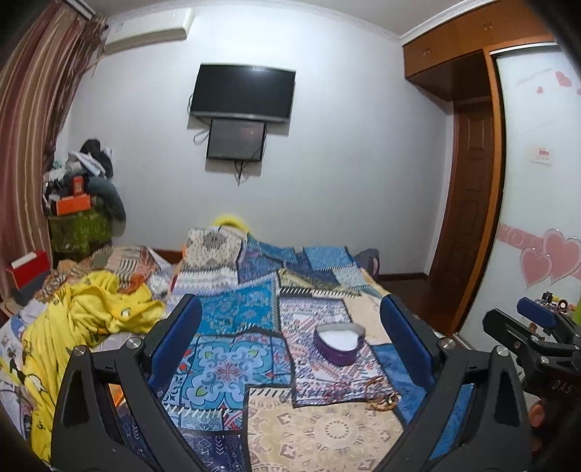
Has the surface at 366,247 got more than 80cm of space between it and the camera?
yes

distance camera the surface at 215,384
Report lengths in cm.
25.3cm.

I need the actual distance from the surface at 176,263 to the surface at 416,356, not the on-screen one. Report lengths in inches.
I get 43.1in.

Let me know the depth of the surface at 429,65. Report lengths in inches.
The depth is 46.7in.

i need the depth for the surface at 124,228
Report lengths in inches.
Close to 57.9in.

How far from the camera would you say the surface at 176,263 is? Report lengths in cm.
It's 97.5cm away.

